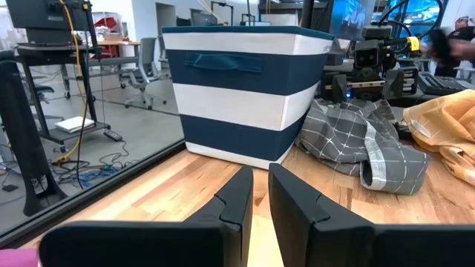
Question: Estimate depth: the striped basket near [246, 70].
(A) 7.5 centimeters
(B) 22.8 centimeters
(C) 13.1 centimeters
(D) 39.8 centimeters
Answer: (D)

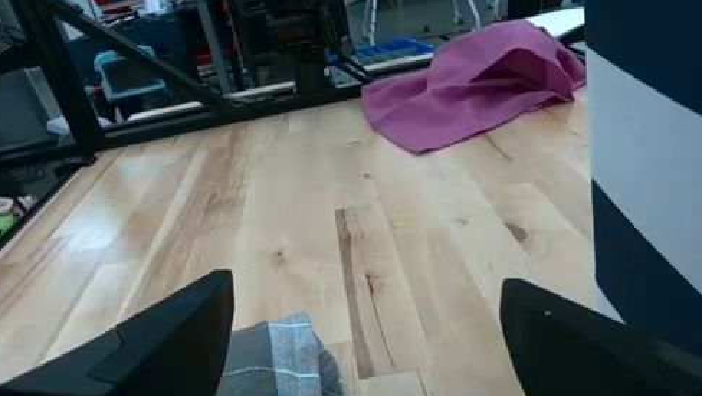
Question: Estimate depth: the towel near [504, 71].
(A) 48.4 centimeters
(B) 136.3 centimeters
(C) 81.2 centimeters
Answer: (A)

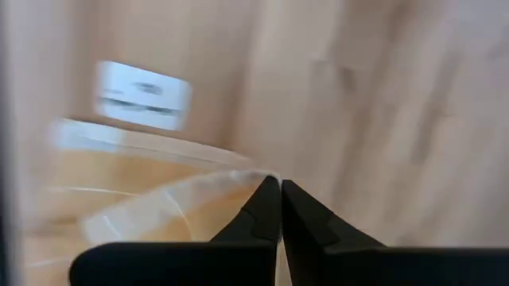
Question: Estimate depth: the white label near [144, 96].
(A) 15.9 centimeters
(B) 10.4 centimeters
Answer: (A)

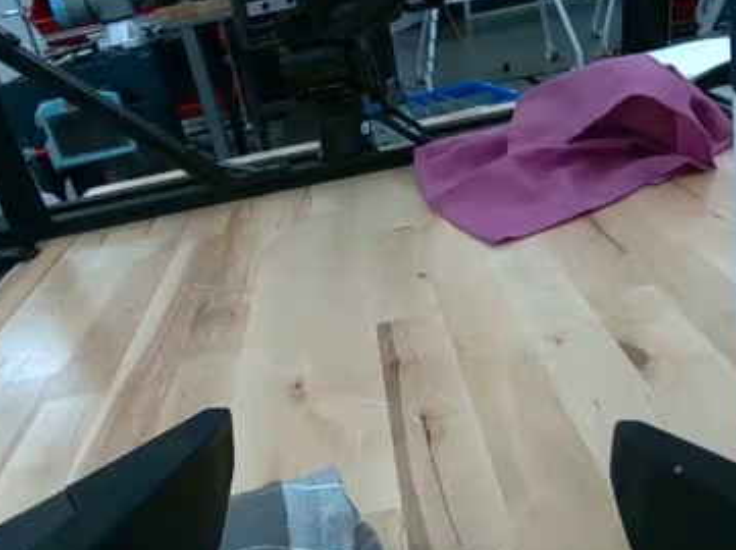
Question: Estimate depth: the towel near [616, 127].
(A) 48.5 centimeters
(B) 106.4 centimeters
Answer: (A)

